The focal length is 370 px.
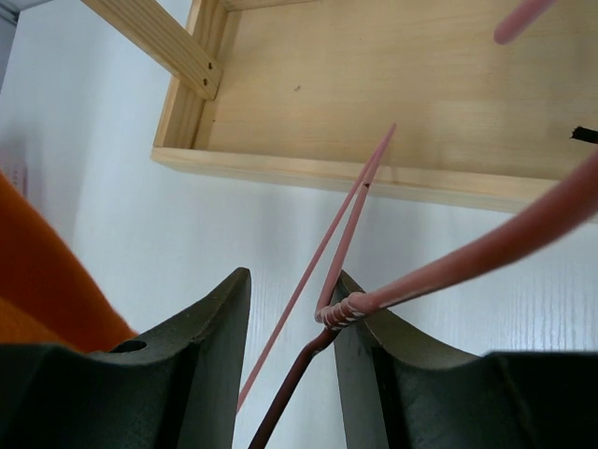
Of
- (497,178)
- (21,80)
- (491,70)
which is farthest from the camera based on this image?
(21,80)

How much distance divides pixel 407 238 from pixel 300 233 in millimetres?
108

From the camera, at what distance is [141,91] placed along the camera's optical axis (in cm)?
52.8

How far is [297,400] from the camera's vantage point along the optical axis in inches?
13.78

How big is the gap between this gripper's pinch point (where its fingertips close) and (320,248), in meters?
0.220

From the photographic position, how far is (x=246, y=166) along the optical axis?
1.191 feet

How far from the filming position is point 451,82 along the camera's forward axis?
13.29 inches

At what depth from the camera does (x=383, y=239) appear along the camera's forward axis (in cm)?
34.3

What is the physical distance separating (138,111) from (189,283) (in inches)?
10.64

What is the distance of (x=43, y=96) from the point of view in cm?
64.0

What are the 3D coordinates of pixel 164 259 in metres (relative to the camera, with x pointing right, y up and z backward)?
(-0.166, -0.039, -0.452)

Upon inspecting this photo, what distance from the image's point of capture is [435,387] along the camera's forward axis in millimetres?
46

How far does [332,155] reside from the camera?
0.377m

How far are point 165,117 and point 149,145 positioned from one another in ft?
0.308

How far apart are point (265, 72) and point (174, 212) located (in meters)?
0.204

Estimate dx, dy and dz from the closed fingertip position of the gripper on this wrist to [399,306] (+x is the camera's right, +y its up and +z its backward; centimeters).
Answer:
(9.3, -5.0, -17.7)

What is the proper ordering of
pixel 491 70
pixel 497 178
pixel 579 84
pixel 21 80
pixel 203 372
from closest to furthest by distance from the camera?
pixel 203 372, pixel 497 178, pixel 579 84, pixel 491 70, pixel 21 80

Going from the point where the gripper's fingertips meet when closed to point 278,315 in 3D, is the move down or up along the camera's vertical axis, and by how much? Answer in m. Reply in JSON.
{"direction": "down", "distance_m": 0.070}

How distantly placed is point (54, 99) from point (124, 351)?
0.716 m

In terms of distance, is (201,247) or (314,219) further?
(201,247)

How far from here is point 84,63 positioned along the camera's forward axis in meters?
0.604

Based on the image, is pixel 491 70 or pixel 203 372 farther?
pixel 491 70

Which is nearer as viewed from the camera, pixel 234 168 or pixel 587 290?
pixel 587 290

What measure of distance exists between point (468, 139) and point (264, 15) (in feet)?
0.967

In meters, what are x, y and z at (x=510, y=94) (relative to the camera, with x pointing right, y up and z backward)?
(0.183, 0.115, -0.314)

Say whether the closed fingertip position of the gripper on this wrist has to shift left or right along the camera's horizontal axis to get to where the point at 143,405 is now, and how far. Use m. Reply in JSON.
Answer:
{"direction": "left", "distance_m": 0.018}

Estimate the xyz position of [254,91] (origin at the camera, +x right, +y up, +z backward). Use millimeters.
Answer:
(-53, 162, -434)
